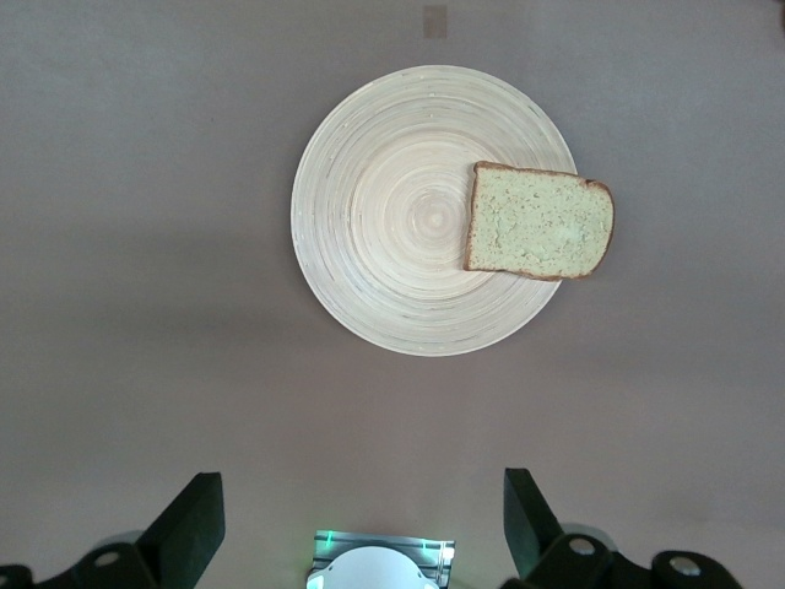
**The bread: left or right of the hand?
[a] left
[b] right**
[b] right

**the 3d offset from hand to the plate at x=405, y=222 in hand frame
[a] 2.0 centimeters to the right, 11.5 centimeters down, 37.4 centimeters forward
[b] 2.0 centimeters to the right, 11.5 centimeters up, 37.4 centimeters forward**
[b] 2.0 centimeters to the right, 11.5 centimeters up, 37.4 centimeters forward

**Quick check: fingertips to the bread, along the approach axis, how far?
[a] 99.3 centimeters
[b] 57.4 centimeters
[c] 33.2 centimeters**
[c] 33.2 centimeters

